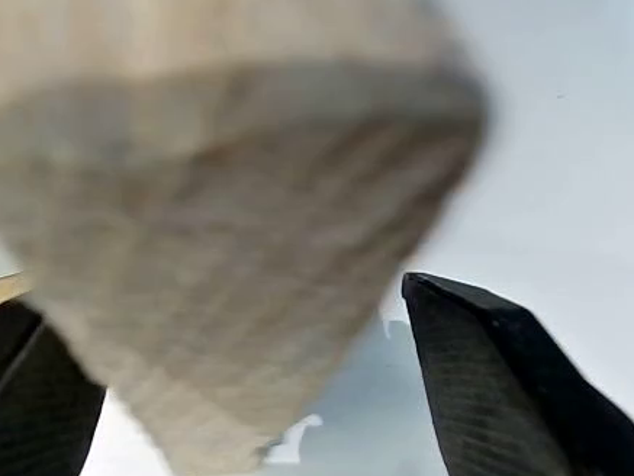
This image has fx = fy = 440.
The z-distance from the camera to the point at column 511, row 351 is 2.5 inches.
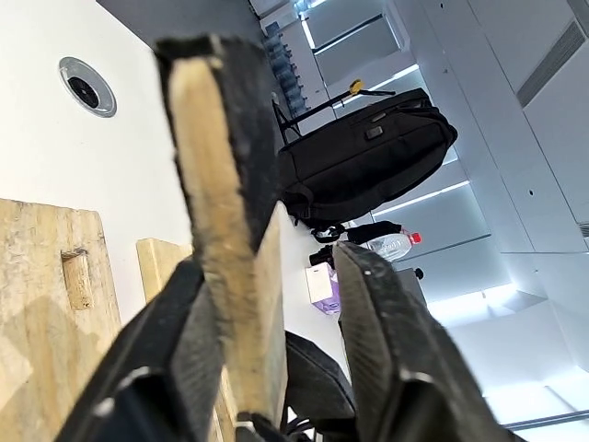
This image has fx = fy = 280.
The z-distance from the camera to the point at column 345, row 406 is 5.4 inches.
